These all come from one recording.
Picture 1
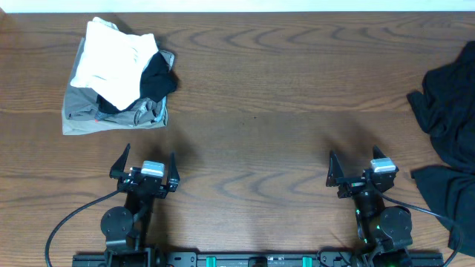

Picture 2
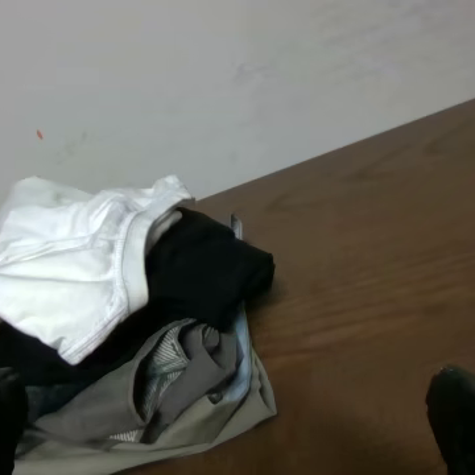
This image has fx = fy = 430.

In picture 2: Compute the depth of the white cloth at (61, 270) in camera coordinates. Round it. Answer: ~29 cm
